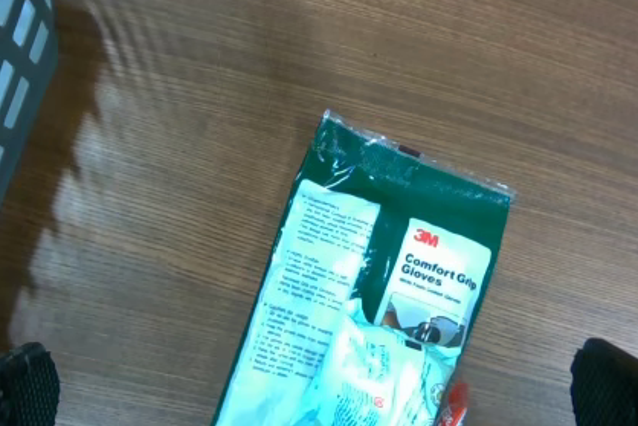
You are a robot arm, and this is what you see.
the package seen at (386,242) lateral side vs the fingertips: right
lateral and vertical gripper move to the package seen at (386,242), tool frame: right by 4.3 centimeters and down by 8.5 centimeters
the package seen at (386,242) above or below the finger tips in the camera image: above
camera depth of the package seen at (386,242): 30.0 centimeters
